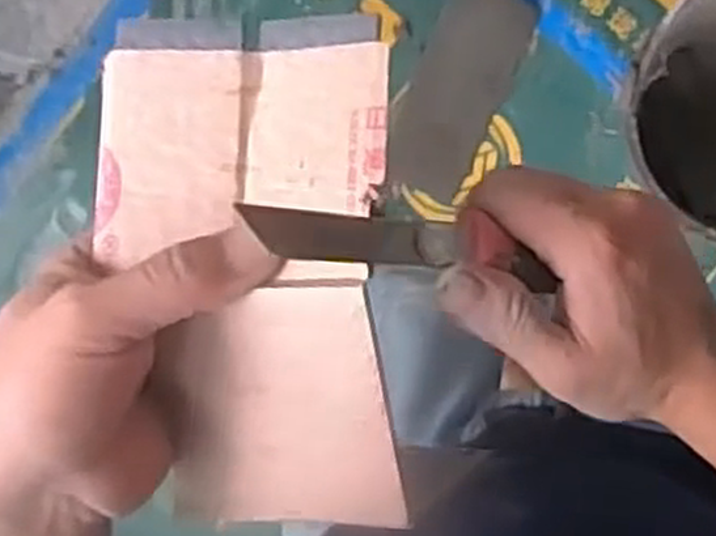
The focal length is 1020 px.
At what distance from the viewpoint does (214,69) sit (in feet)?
1.249

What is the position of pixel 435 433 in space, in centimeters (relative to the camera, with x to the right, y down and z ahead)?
(5.1, 10.7, 66.1)

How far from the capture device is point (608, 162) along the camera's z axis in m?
1.379

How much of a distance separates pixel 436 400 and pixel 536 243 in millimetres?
327

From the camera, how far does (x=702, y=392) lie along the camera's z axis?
1.293 feet

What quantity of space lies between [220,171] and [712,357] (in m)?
0.201

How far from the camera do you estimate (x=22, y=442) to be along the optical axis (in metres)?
0.351

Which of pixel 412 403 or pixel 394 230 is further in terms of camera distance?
pixel 412 403

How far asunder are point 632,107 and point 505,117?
0.273m

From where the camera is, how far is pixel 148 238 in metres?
0.379

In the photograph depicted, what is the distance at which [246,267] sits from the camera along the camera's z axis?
358 mm

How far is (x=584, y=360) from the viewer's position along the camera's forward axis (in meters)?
0.378

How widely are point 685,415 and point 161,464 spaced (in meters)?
0.199

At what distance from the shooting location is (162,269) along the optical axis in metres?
0.351

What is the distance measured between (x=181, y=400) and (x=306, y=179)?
0.096 metres

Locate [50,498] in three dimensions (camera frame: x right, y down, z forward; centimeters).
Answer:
(-9.7, 7.6, 36.5)

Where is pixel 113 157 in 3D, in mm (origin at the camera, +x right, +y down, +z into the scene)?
(-82, -39, 385)

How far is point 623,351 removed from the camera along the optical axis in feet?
1.244

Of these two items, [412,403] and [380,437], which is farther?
[412,403]

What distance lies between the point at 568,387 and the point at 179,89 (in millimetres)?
178
